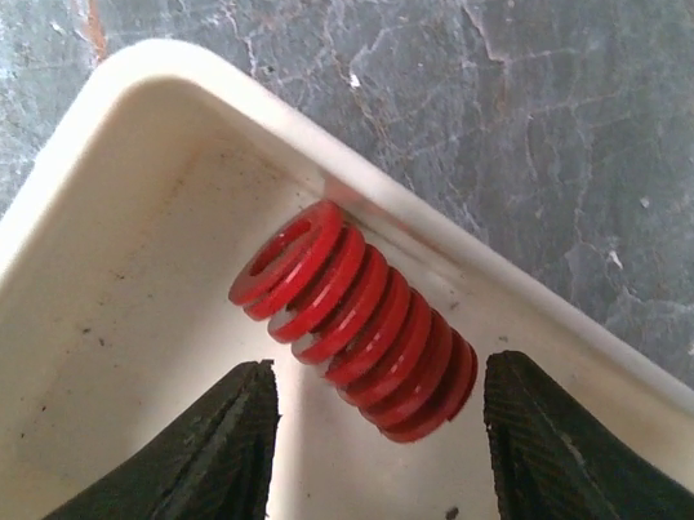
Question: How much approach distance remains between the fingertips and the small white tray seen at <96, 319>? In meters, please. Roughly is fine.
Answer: Around 0.02 m

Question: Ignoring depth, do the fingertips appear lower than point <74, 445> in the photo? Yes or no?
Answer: No

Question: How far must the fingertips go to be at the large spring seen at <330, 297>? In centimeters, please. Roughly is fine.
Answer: Around 2 cm

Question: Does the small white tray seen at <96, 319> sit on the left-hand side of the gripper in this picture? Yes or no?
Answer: Yes

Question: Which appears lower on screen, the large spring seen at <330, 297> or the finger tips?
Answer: The finger tips

